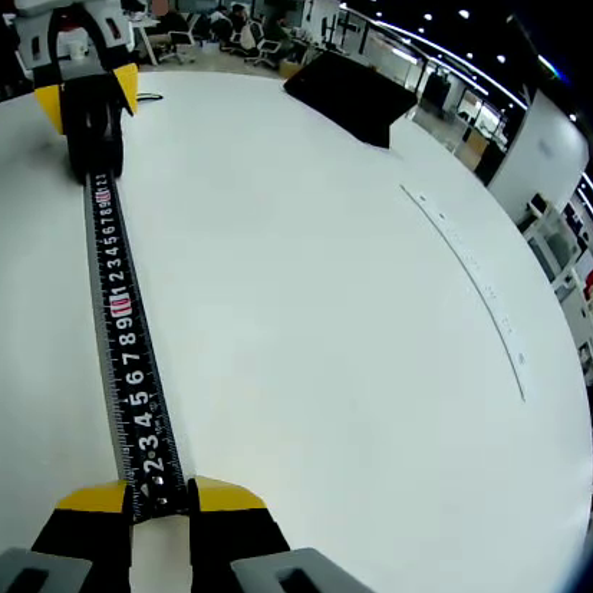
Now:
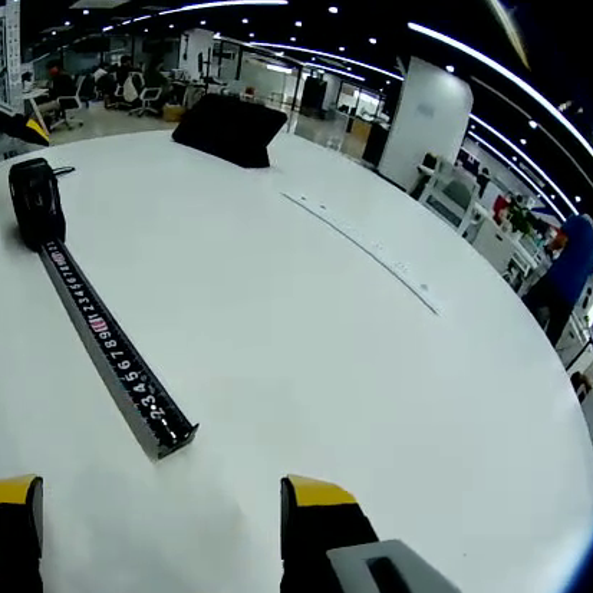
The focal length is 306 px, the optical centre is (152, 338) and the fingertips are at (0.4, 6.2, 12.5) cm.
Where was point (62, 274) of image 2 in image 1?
[98, 220]
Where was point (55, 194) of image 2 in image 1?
[113, 116]
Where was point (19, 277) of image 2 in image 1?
[53, 214]
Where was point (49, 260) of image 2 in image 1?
[90, 198]
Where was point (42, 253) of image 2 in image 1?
[86, 187]
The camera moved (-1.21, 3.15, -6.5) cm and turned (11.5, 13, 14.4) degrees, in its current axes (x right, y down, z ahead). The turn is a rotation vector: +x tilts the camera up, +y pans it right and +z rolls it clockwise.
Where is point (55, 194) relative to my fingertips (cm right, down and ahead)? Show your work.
Match in image 1: (113, 116)
Lens distortion: significant, but it mostly cancels in the depth
With the camera's turn undone = (113, 116) rotated by (-11.5, -13, -14.4) degrees = (3, 210)
Disparity in x = 3 - 55 = -52 px
Pixels from centre = 3 - 152 = -149 px
Depth = (focal length * move right - pixels from centre * move ahead) / disparity = (306 * (-1.21) - (-149) * (-6.5)) / (-52) = (-370.26 - 968.5) / (-52) = -1338.76 / (-52) = 25.7 cm
Right of the camera: about -9.2 cm
Down from the camera: about -13.6 cm
Offset = (right, down, depth) - fingertips = (-9.2, -13.6, 25.7) - (0.4, 6.2, 12.5) = (-9.6, -19.8, 13.2) cm
Would closing now pinch that exact spot? no
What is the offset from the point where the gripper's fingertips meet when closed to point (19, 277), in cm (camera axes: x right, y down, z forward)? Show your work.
Match in image 1: (53, 214)
Lens distortion: significant, but it mostly cancels in the depth
With the camera's turn undone = (53, 214) rotated by (-11.5, -13, -14.4) degrees = (-46, 309)
Disparity in x = -46 - 19 = -65 px
Pixels from centre = -46 - 152 = -198 px
Depth = (focal length * move right - pixels from centre * move ahead) / disparity = (306 * (-1.21) - (-198) * (-6.5)) / (-65) = (-370.26 - 1287) / (-65) = -1657.26 / (-65) = 25.5 cm
Right of the camera: about -12.0 cm
Down from the camera: about -5.5 cm
Offset = (right, down, depth) - fingertips = (-12.0, -5.5, 25.5) - (0.4, 6.2, 12.5) = (-12.4, -11.7, 13.0) cm
Would closing now pinch that exact spot? no
